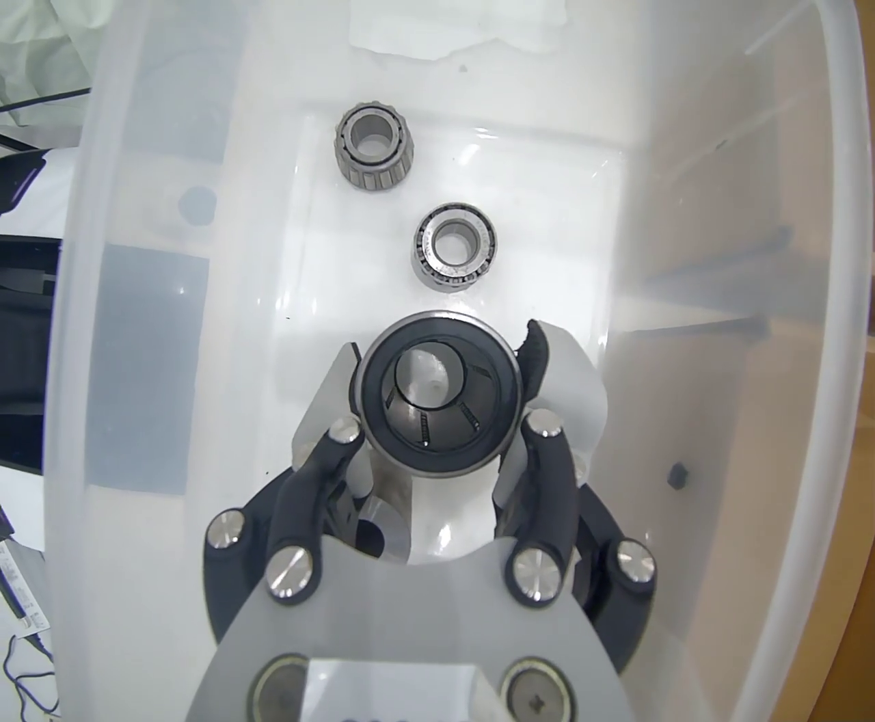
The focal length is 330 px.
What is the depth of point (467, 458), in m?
0.097
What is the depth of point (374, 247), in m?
0.164
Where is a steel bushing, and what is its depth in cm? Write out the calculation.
Location: (372, 143)
Edge pixels: (374, 101), (374, 190)
Size in the image = 190 - 101 = 89 px
Real size ~ 3.9 cm
Depth = focal length * real size / size in the image = 330 * 3.9 / 89 = 14.5 cm
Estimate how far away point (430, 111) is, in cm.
16.1
